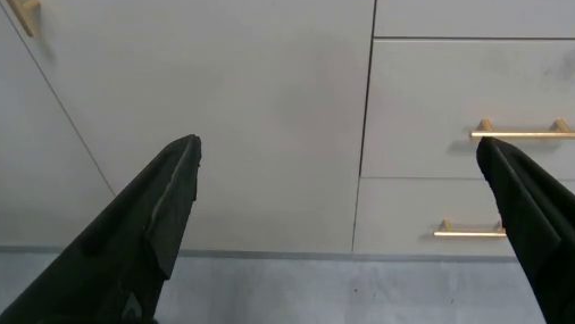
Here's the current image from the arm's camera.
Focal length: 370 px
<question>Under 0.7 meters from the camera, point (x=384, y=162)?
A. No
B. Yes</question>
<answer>B.</answer>
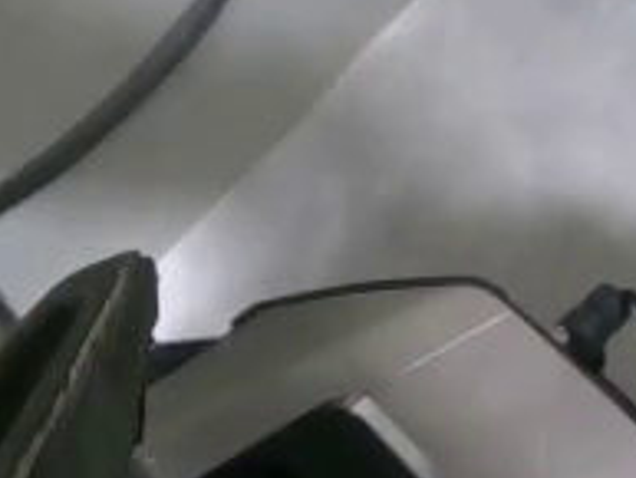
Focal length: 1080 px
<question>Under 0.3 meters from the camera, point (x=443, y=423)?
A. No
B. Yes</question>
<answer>A.</answer>
